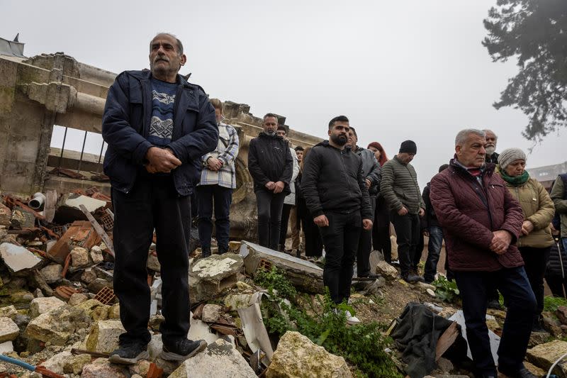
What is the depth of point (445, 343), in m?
3.340
